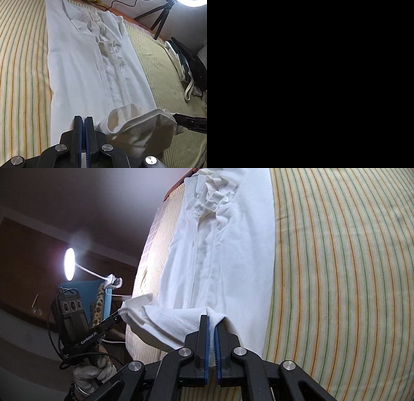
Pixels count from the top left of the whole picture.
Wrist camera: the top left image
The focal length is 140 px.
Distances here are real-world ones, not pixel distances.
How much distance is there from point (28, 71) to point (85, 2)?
1.160 feet

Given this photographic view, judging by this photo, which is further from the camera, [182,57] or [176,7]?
[176,7]

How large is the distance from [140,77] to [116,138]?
22.4 centimetres

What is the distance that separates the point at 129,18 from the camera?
0.575 m

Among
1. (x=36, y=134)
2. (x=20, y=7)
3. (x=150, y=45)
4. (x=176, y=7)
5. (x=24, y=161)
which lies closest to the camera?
(x=24, y=161)

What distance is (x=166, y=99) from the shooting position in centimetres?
36.2

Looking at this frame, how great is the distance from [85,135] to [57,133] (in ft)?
0.259

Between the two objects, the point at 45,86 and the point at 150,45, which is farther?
the point at 150,45

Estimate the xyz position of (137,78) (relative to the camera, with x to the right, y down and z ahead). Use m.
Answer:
(0.080, -0.012, 0.319)

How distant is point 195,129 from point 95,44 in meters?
0.253

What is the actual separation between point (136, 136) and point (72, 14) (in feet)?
1.024

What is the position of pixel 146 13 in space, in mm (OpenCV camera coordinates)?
(208, -318, 566)

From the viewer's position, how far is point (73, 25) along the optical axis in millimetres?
278

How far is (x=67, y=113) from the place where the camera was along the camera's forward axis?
181mm

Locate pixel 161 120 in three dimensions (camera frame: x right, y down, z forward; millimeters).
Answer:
(66, 40, 143)

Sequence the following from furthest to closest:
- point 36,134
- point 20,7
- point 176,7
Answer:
point 176,7
point 20,7
point 36,134

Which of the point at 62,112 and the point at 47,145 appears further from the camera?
the point at 62,112

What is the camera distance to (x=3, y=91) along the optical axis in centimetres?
15.2

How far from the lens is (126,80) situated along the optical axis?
0.289m

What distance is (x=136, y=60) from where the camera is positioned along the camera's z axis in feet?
1.169

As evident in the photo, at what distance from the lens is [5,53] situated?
0.178 metres

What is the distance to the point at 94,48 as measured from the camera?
27.3 cm

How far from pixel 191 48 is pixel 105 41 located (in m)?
0.885
